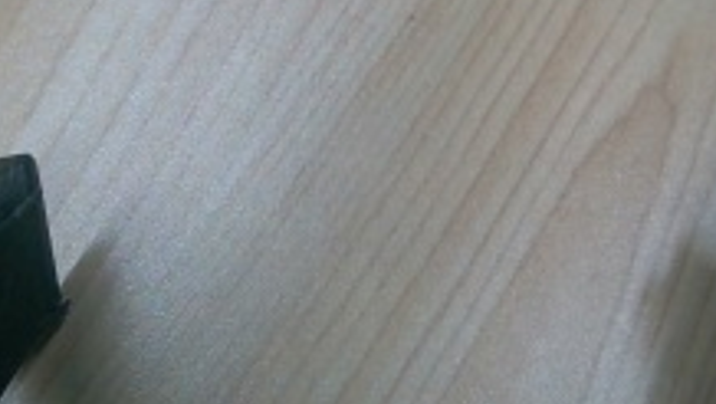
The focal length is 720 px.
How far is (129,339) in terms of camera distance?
0.307 feet

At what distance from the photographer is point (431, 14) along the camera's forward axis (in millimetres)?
113

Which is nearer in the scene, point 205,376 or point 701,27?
point 205,376

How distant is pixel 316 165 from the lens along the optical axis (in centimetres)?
10.3

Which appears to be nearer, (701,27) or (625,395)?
(625,395)

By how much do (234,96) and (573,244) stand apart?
0.05 m

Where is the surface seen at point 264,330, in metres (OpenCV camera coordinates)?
(-0.012, 0.017, 0.094)

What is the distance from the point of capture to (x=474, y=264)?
9.8 centimetres

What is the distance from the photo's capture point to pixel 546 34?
0.368ft

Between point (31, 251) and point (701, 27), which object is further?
point (701, 27)

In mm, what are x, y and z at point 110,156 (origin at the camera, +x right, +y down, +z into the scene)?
(-36, -7, 103)

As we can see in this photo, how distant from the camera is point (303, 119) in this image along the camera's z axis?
106 mm

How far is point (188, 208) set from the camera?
101 millimetres

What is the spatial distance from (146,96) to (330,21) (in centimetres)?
3.1

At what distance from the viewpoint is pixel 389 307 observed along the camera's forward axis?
0.10 m

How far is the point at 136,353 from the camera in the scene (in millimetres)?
93

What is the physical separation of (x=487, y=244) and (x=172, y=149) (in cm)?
4.7

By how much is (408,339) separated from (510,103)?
0.128ft

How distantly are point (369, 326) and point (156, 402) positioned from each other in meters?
0.03

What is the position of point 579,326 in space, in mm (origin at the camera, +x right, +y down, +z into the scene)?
(29, 17, 95)
